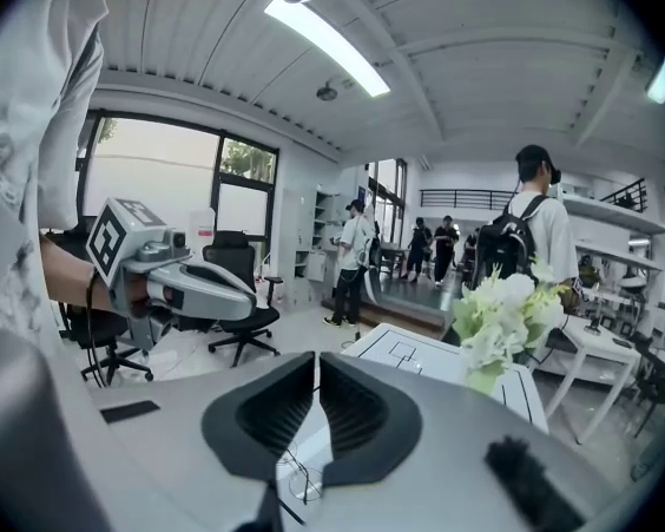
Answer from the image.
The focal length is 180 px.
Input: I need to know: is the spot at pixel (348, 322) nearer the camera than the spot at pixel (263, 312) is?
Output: no
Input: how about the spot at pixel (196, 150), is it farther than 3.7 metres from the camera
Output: no
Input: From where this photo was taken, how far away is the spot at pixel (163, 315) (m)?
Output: 0.14 metres
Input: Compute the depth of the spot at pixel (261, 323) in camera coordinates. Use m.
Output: 1.35 metres
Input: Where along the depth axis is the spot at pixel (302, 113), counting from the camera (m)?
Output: 1.99 metres
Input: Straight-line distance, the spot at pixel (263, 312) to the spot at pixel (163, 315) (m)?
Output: 1.47 metres
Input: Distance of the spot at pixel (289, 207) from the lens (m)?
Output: 2.44 metres
